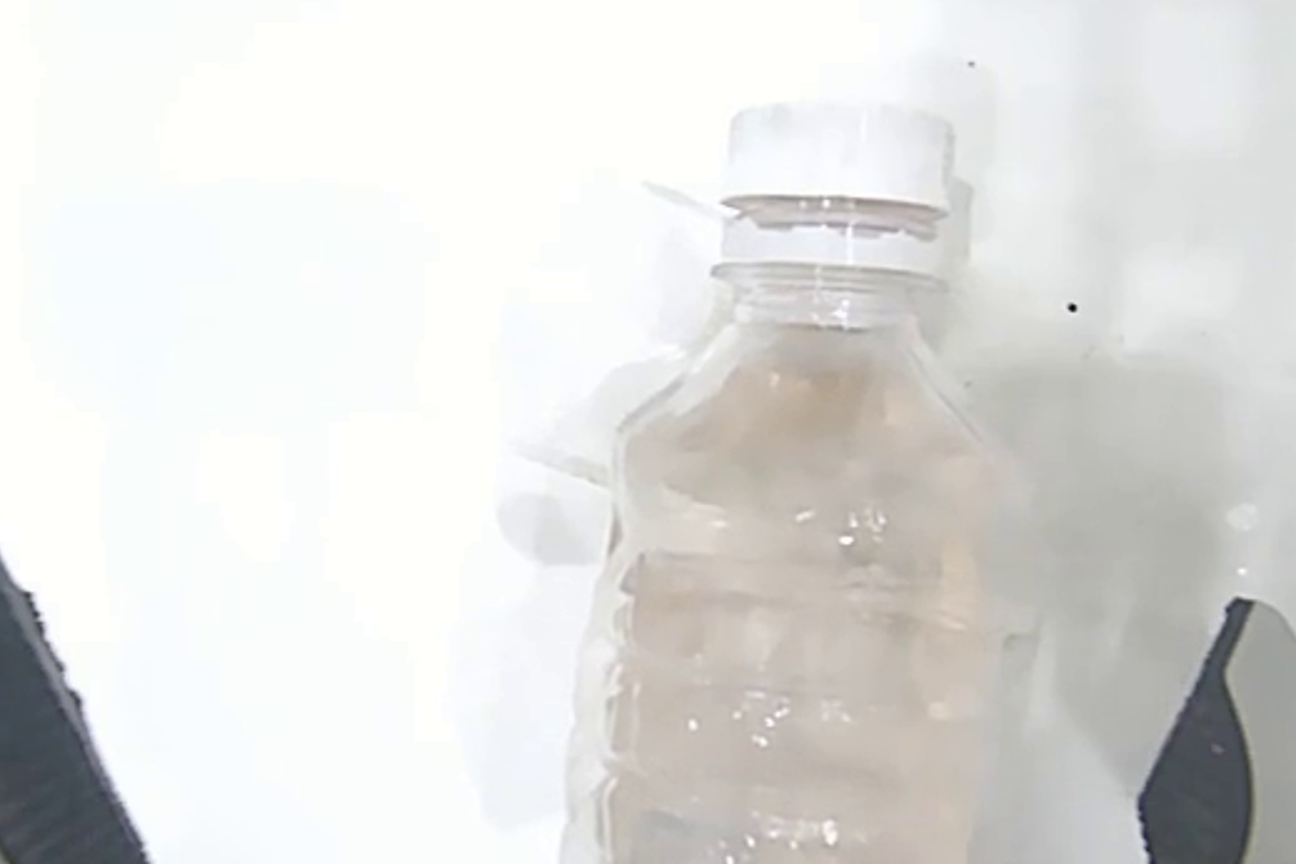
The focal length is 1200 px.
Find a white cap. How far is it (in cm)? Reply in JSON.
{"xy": [787, 153], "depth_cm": 15.1}
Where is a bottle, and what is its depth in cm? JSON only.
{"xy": [810, 620], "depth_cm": 15.2}
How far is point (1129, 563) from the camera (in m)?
0.192
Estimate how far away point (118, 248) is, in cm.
21.1
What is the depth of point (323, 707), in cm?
22.2
